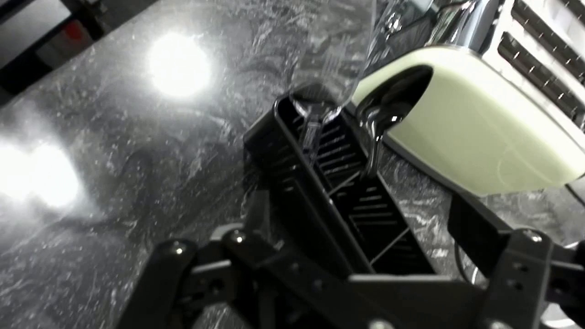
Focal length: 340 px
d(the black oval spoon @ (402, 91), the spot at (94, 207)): 0.30 m
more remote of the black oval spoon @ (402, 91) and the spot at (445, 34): the spot at (445, 34)
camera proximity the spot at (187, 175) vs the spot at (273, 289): the spot at (273, 289)
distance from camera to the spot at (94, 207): 0.32 m
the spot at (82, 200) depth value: 0.31 m
